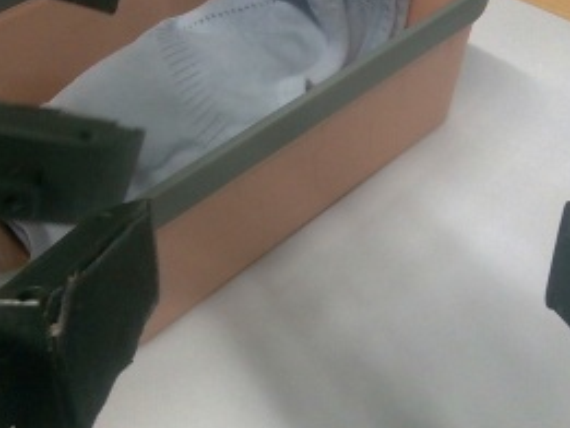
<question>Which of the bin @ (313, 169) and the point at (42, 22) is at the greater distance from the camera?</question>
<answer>point at (42, 22)</answer>
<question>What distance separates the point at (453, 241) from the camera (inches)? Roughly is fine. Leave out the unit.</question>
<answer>9</answer>
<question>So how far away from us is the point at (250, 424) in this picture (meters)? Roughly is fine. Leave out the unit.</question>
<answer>0.19</answer>
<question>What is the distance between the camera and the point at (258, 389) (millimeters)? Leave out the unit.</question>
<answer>202</answer>
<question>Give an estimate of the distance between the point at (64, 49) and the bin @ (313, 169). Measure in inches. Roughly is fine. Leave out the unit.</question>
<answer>7</answer>
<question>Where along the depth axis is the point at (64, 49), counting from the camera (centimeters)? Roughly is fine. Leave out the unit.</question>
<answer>29</answer>
